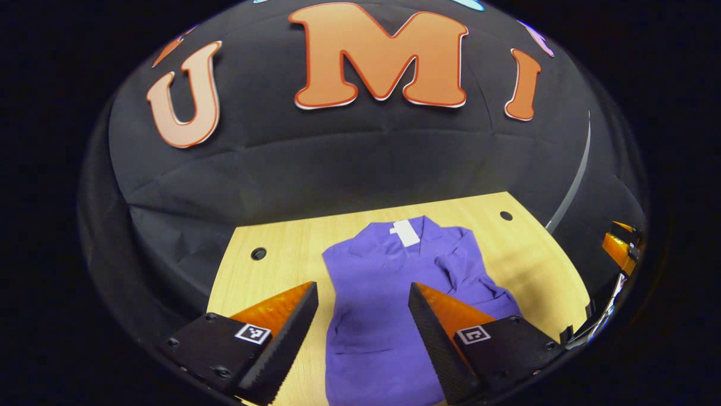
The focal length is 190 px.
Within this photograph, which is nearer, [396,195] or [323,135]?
[323,135]

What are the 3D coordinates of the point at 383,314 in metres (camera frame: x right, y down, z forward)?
(0.049, 0.267, 0.338)

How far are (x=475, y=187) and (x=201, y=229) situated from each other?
110.6cm

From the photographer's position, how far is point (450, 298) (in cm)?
10.8

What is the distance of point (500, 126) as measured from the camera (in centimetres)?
39.4

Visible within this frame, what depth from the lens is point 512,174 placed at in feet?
1.839

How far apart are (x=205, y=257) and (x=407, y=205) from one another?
87.6 cm

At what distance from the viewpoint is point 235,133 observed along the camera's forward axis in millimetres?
367

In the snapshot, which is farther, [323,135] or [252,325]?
[323,135]

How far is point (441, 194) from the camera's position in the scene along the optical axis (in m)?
0.627

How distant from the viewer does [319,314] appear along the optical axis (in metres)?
0.353

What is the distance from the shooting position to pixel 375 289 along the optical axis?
39.1 cm

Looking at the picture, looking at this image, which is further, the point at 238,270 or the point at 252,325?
the point at 238,270

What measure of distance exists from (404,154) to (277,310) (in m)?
0.474

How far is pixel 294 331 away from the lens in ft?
0.260

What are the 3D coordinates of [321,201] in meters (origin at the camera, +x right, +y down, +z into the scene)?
(-0.122, -0.007, 0.585)

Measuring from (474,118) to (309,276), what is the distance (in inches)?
25.08

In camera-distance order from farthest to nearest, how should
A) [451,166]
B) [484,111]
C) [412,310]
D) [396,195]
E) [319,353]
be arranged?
[396,195] → [451,166] → [484,111] → [319,353] → [412,310]

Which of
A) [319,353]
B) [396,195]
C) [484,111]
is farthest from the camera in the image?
[396,195]

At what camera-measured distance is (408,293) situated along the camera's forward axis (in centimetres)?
37.1

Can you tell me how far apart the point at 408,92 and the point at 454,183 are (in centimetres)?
38.9

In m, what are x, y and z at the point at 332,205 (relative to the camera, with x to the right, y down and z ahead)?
(-0.089, 0.008, 0.606)

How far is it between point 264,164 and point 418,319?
19.74 inches
